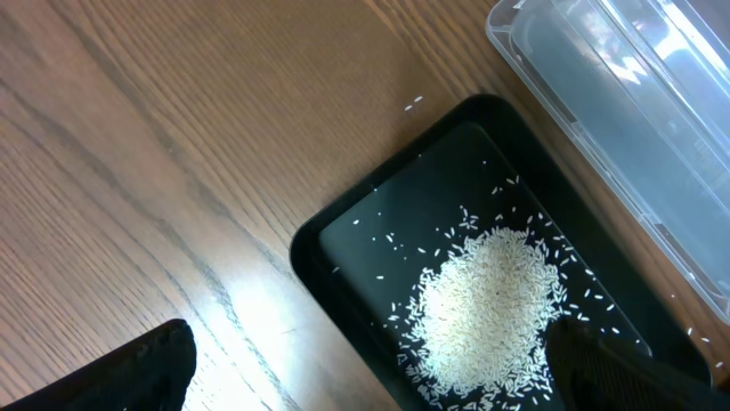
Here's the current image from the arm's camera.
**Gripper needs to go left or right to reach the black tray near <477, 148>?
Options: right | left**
right

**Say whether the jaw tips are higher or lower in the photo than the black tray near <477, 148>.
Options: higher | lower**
lower

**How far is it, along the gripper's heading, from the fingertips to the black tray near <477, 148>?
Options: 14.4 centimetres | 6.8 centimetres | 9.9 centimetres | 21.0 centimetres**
21.0 centimetres

